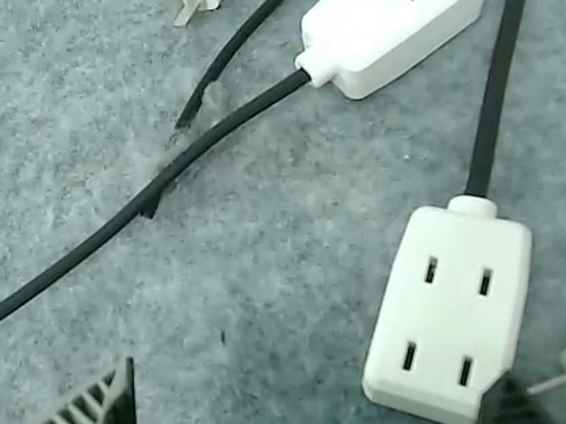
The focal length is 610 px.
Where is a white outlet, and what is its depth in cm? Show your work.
Position in the image: (446, 317)
Edge pixels: (424, 417), (484, 199)
Apparent size = sqrt((484 - 424)**2 + (417 - 199)**2) = 226 px
Real size ~ 5.7 cm
Distance = focal length * real size / apparent size = 610 * 5.7 / 226 = 15.4 cm
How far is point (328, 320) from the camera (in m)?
0.17
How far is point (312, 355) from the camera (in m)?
0.17
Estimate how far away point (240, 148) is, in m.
0.20
